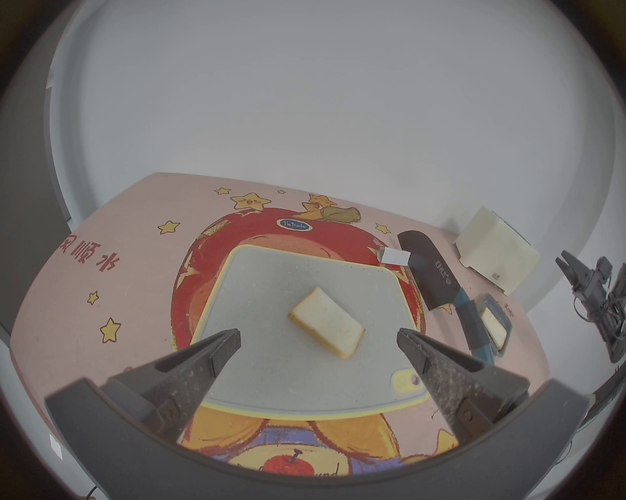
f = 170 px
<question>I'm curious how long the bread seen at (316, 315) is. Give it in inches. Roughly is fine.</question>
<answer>approximately 3 inches</answer>
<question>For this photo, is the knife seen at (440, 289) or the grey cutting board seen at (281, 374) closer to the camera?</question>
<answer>the grey cutting board</answer>
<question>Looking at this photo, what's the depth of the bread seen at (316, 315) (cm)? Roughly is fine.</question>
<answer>approximately 18 centimeters</answer>
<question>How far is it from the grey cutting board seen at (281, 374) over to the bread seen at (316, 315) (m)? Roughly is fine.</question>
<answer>approximately 0.07 meters</answer>
